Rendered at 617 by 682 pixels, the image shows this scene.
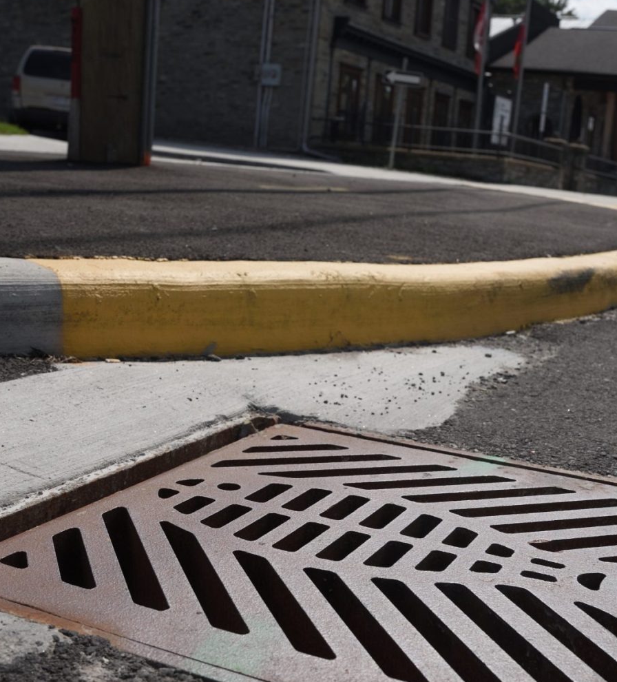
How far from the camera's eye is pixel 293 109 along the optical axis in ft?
79.8

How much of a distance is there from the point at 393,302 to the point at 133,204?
1993mm

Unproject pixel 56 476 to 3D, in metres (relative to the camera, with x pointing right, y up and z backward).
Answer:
(-0.55, -0.29, -2.26)

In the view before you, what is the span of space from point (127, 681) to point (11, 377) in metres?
1.40

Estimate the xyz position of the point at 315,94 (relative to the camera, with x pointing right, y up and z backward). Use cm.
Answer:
(16, 595, -2416)

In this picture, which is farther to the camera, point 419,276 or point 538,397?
point 419,276

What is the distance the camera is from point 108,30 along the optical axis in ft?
26.3

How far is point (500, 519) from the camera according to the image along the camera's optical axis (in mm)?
2302

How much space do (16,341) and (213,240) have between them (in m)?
1.54

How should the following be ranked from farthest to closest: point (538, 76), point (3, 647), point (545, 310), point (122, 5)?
point (538, 76) > point (122, 5) > point (545, 310) > point (3, 647)

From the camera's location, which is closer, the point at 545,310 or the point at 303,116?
the point at 545,310

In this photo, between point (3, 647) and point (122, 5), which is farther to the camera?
point (122, 5)

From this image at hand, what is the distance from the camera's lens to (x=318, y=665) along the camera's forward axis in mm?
1663

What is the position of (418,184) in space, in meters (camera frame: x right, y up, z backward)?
(1.23, 1.76, -11.25)

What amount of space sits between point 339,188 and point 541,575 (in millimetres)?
7223

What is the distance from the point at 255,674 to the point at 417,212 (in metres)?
5.82

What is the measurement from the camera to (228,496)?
7.67 ft

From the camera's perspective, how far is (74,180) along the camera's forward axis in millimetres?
6413

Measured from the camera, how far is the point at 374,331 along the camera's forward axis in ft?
12.7

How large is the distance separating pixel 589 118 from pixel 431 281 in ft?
117

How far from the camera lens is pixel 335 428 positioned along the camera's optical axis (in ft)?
9.57

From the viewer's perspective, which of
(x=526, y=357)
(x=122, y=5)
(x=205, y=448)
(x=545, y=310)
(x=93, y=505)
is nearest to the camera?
(x=93, y=505)

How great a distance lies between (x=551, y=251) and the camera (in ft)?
18.9
